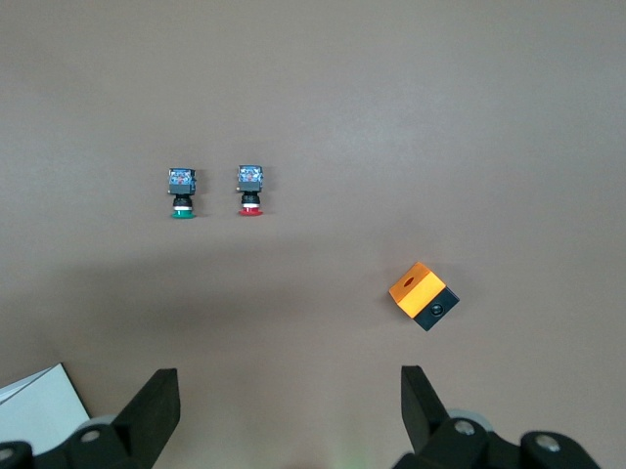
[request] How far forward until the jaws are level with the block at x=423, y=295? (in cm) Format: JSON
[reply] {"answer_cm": 39.8}
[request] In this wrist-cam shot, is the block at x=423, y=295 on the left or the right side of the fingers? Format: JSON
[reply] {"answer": "right"}
